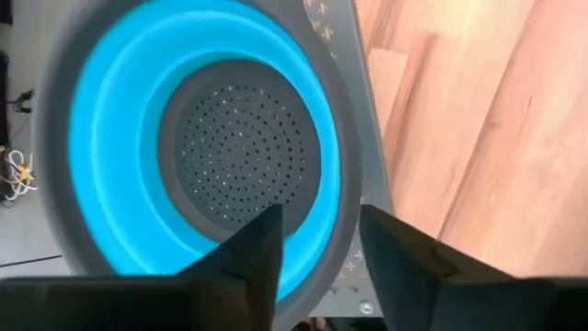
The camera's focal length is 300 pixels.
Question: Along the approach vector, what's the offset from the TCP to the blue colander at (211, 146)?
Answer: ~12.7 centimetres.

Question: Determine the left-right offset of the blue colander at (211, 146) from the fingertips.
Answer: 7.6 centimetres left.

